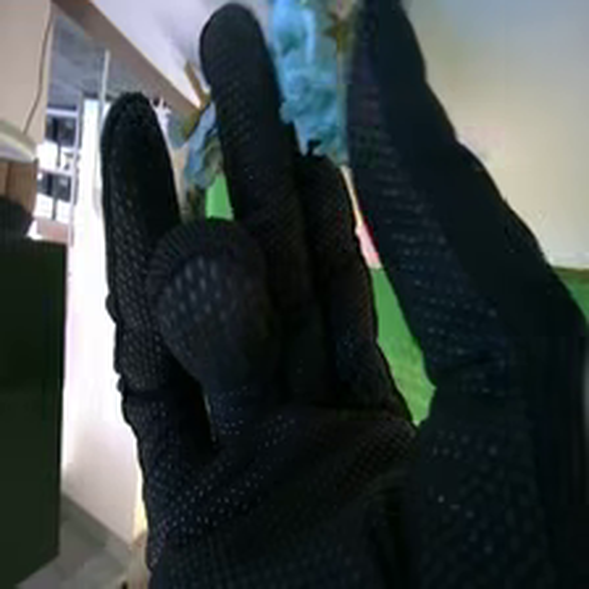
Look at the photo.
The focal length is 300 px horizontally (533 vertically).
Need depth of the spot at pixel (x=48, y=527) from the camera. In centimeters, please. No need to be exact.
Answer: Around 59 cm.
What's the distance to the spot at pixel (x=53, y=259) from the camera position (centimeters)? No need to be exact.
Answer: Around 56 cm.
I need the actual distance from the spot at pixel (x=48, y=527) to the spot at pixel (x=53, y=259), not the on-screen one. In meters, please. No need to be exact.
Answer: Around 0.30 m.
